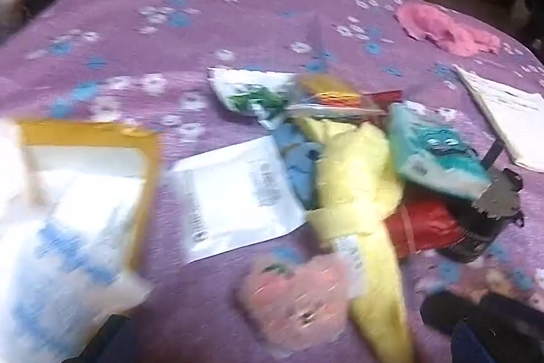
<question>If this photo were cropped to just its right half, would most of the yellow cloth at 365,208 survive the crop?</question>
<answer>yes</answer>
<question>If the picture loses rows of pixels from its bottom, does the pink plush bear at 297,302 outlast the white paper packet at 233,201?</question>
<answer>no</answer>
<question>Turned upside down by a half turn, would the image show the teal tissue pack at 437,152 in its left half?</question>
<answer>yes</answer>
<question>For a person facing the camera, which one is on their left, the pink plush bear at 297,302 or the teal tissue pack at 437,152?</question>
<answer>the teal tissue pack</answer>
